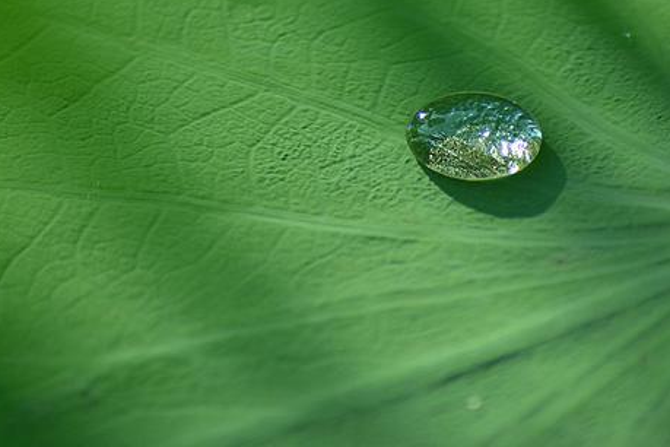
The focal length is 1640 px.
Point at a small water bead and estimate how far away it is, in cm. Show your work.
Location: (473, 136)
Edges: (406, 133), (542, 139)
Apparent size = √((542 − 406)² + (139 − 133)²) = 136 px
Actual size ≈ 1.3 cm
Depth = focal length × actual size ÷ apparent size = 1640 × 1.3 ÷ 136 = 15.7 cm
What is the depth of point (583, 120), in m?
0.158
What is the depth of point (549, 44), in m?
0.164
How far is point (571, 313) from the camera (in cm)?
14.6
